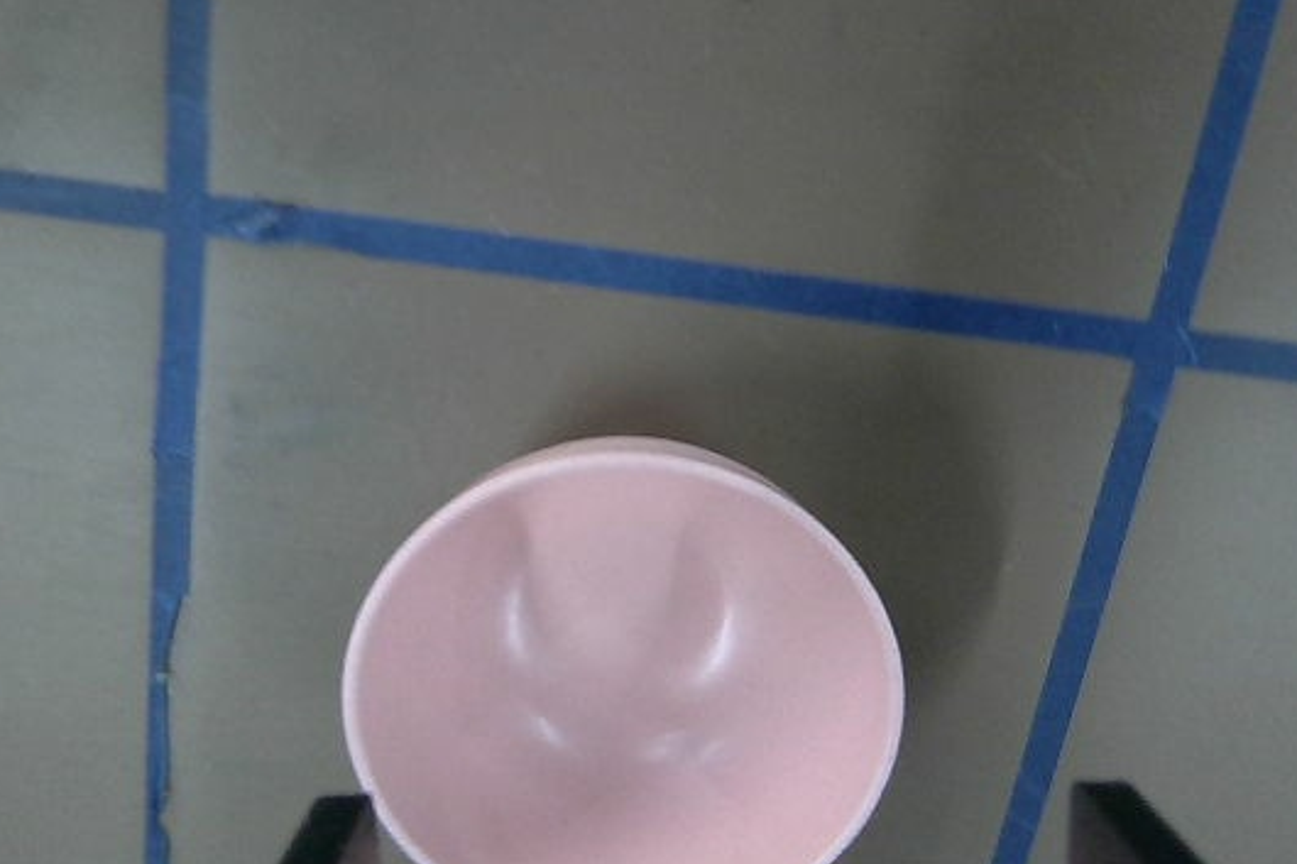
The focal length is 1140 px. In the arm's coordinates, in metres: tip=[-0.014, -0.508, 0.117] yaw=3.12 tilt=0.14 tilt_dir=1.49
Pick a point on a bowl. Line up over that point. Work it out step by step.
Bowl: at (622, 674)
Going straight down, the gripper lands at: (686, 518)
Error right in the image: about -0.017 m
Error up in the image: about -0.045 m
Image right, in the arm's axes = (cos(yaw), sin(yaw)) = (cos(3.12), sin(3.12)) = (-1.000, 0.022)
Image up, in the arm's axes = (-sin(yaw), cos(yaw)) = (-0.022, -1.000)
Move = error right * image right + error up * image up = -0.017 * (-1.000, 0.022) + (-0.045) * (-0.022, -1.000) = (0.018, 0.045) m
New position = tip + move = (-0.014, -0.508) + (0.018, 0.045) = (0.004, -0.463) m
Length of the move = sqrt(0.018^2 + 0.045^2) = 0.048 m
Lined up before moving (within 0.02 m)? 0.048 >= 0.02, so no
